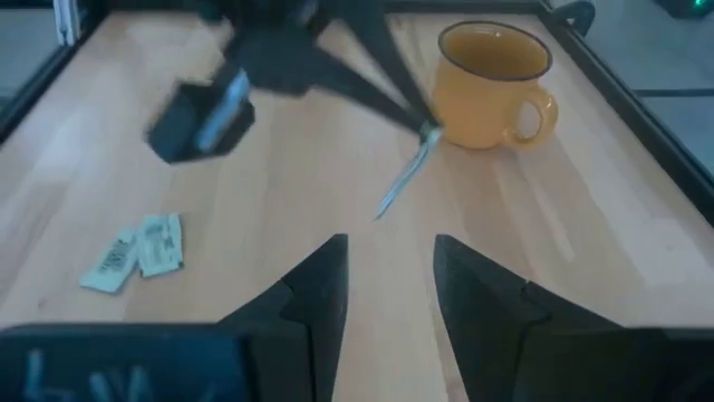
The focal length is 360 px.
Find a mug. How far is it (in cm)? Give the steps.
Position in the image: (497, 59)
Endpoints: (495, 22), (495, 144)
Span in pixels = 144 - 22 = 122 px
True span: about 12.9 cm
Distance from the camera = focal length * true span / span in pixels = 360 * 12.9 / 122 = 38.1 cm
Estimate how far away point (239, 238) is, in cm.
31.6
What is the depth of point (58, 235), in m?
0.31
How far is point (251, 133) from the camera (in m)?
0.40
